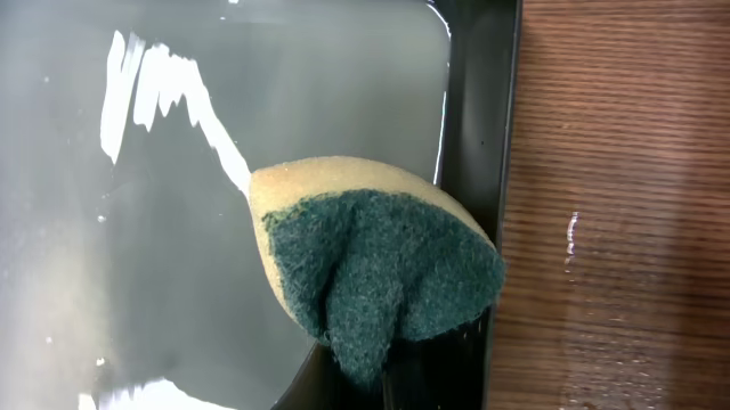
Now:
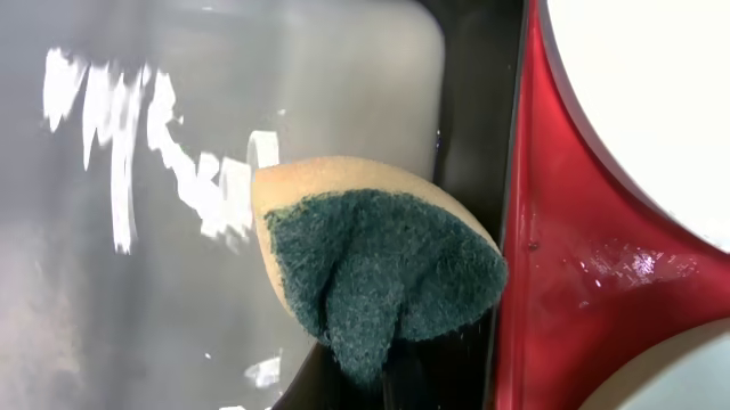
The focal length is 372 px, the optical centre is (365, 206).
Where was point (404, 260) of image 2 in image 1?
moved
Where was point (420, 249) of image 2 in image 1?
moved
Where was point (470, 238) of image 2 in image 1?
on the gripper
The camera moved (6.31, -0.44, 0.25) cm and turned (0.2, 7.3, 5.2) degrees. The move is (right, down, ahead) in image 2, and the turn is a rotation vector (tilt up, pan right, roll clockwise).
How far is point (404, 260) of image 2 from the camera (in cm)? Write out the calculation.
In image 1: it moved, so can't triangulate
Estimated depth ≈ 7.8 cm
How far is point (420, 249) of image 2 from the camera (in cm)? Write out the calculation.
In image 1: it moved, so can't triangulate
Estimated depth ≈ 7.9 cm
